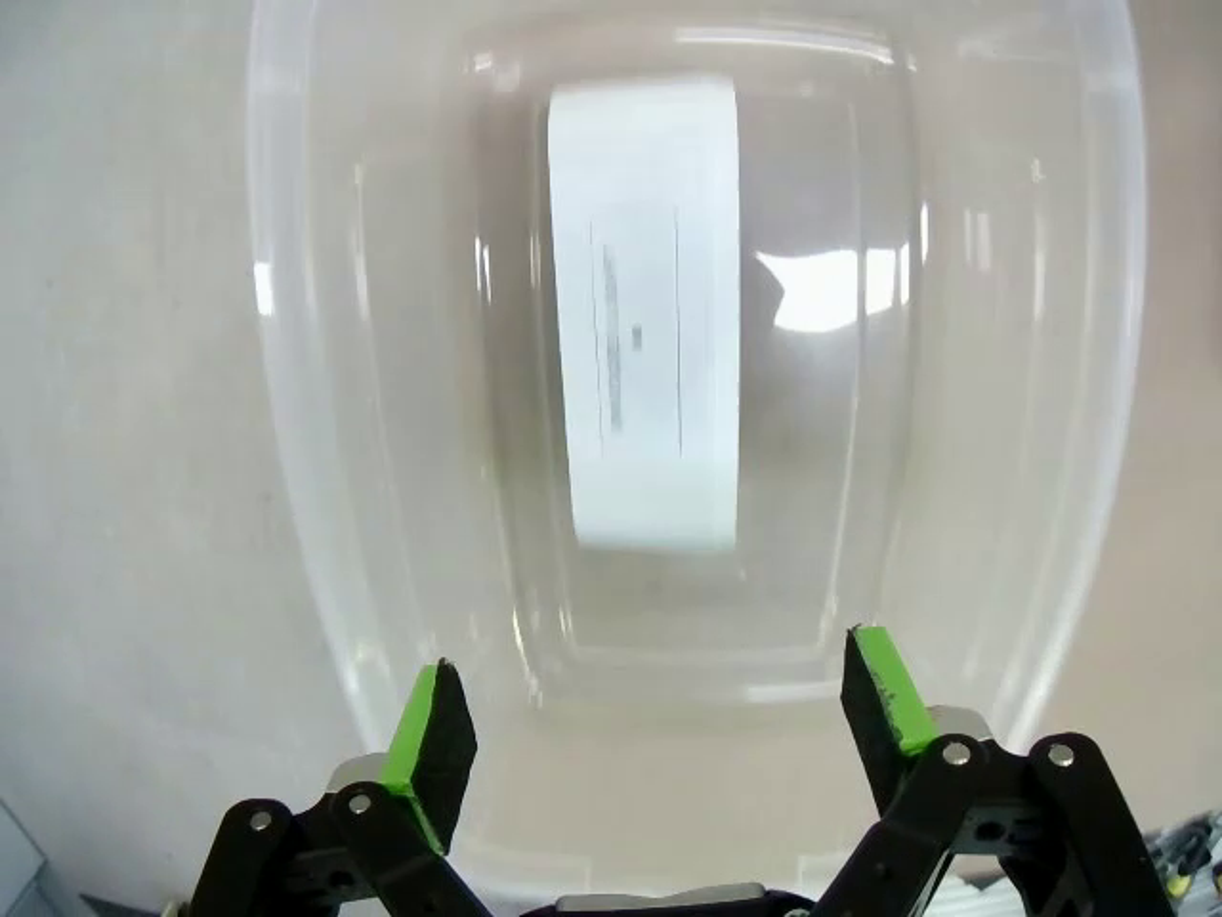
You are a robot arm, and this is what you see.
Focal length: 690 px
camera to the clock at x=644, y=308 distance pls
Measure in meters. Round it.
0.17m
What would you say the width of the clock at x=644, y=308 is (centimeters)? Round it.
5cm
